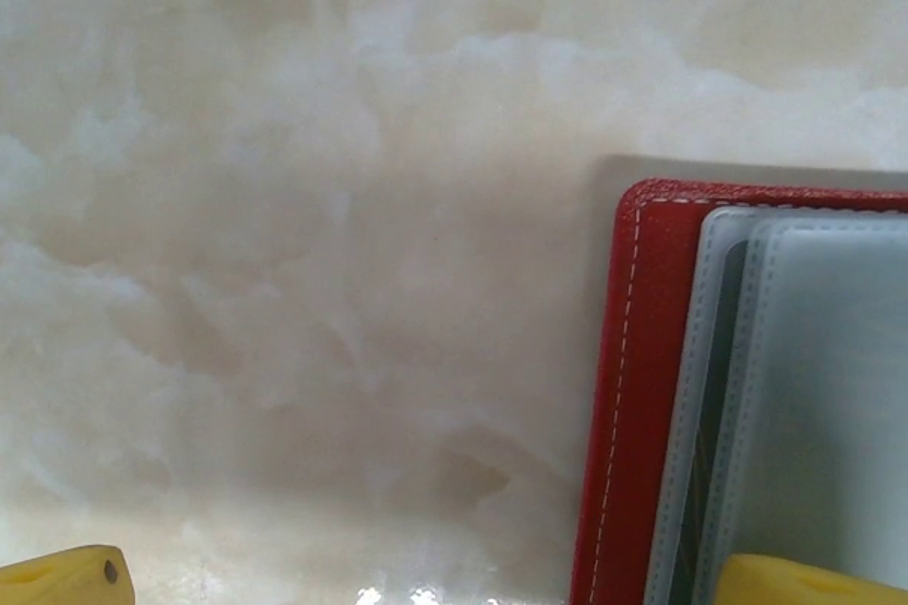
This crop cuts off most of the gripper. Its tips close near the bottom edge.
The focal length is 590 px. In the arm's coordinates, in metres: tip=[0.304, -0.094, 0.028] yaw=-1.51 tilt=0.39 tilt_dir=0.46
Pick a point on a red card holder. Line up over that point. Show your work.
Red card holder: at (659, 216)
Where the gripper would land: (438, 537)
Gap right in the picture ~ 0.036 m
Gap up in the picture ~ 0.058 m
Picture right, in the arm's axes = (cos(yaw), sin(yaw)) = (cos(-1.51), sin(-1.51)) = (0.061, -0.998)
Picture up, in the arm's axes = (-sin(yaw), cos(yaw)) = (0.998, 0.061)
Move = gap right * picture right + gap up * picture up = 0.036 * (0.061, -0.998) + 0.058 * (0.998, 0.061) = (0.060, -0.032) m
New position = tip + move = (0.304, -0.094) + (0.060, -0.032) = (0.364, -0.126) m
Distance to move = sqrt(0.060**2 + (-0.032)**2) = 0.068 m
Lined up before moving (within 0.02 m)? 0.068 >= 0.02, so no
